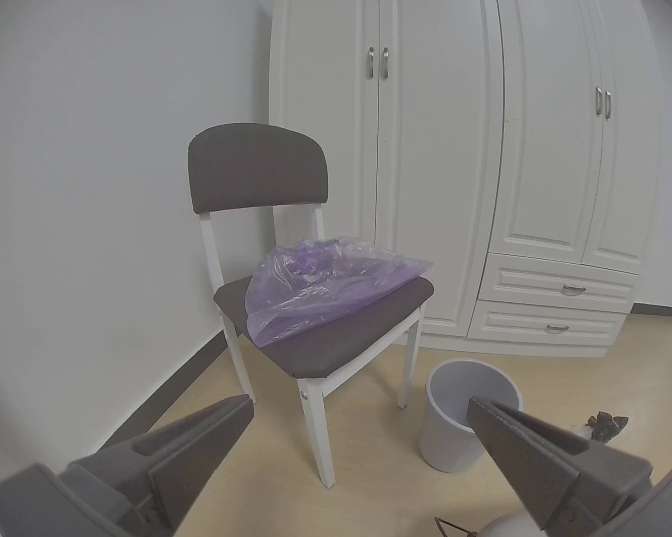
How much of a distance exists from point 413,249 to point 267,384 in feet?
2.322

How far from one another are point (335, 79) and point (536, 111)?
0.661 metres

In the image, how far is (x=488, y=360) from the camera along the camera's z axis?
805mm

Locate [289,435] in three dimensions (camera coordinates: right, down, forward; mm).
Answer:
(-144, 477, 577)

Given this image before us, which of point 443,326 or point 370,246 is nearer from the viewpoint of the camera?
point 370,246

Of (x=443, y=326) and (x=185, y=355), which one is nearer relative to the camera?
(x=185, y=355)

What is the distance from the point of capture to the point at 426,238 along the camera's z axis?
2.517 feet

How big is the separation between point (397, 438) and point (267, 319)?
0.548 m

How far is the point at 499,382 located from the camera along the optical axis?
1.505 ft

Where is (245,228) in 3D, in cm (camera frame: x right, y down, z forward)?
(-41.3, -18.6, 104.3)

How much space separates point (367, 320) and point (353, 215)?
526 mm

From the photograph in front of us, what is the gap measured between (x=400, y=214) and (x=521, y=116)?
52.4 centimetres

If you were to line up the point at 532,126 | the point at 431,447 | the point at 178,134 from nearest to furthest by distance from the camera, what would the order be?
the point at 431,447, the point at 532,126, the point at 178,134

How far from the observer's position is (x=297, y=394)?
2.390ft

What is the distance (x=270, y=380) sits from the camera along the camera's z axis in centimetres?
78.7

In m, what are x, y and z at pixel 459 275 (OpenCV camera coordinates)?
(0.439, 0.020, 0.773)

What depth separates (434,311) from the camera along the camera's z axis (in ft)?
2.783

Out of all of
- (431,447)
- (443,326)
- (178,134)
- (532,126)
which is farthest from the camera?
(443,326)

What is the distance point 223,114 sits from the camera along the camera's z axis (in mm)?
831

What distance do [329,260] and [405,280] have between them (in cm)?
18.2

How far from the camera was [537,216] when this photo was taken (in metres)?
0.618

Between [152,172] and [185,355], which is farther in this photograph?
[185,355]

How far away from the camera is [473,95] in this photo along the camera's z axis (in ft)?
1.843
